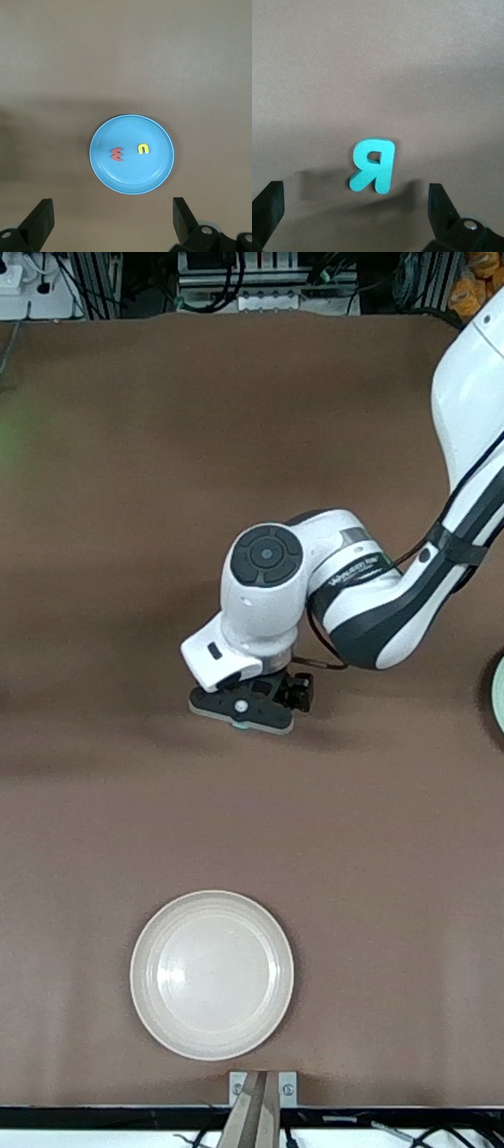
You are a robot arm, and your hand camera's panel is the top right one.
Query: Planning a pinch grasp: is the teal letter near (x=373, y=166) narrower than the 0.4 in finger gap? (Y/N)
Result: N
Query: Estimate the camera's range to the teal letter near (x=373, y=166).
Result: 0.153 m
